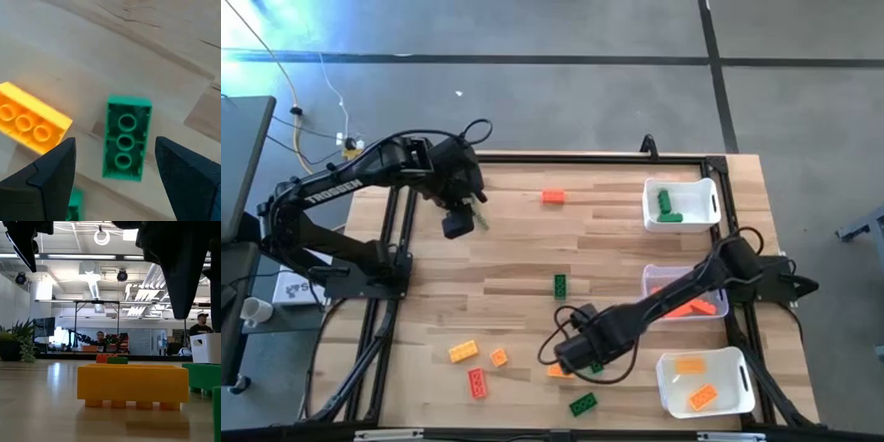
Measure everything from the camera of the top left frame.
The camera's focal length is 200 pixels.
Reaching the green block located at (126, 146) means the fingers travel 10 millimetres right, 22 millimetres down and 36 millimetres forward.
Along the gripper's pointing direction, the yellow block located at (24, 118) lies ahead of the fingertips by 49 millimetres.
To be in line with the yellow block located at (24, 118), the fingertips should slide 69 millimetres left.
